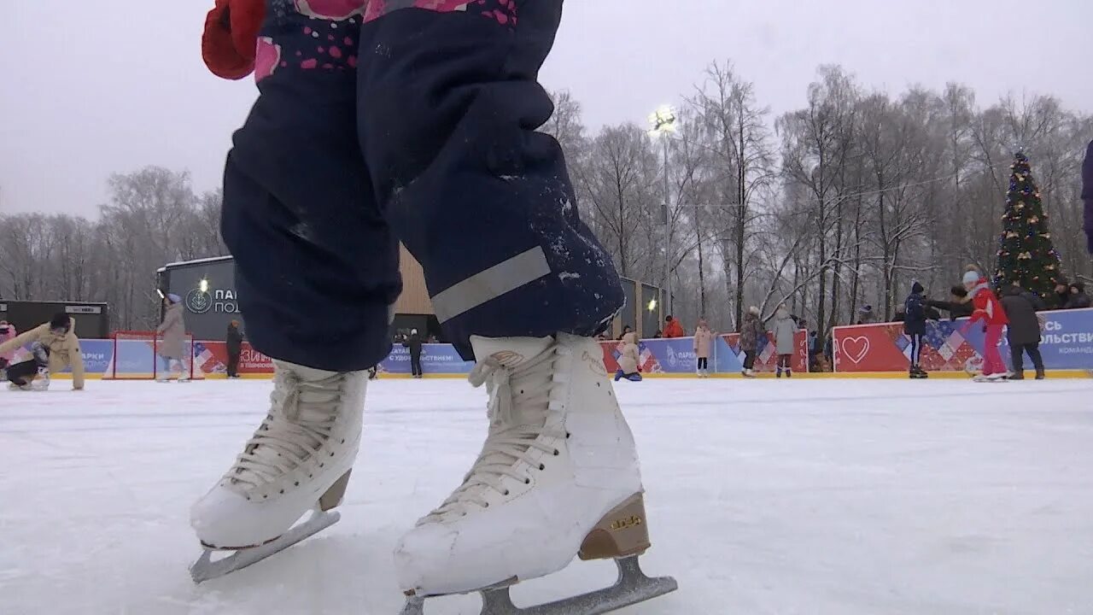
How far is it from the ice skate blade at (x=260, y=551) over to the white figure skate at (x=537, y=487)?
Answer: 26.5cm.
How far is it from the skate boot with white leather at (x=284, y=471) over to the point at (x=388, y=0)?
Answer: 38.9cm.
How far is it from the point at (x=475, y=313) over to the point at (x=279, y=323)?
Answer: 22.3cm.
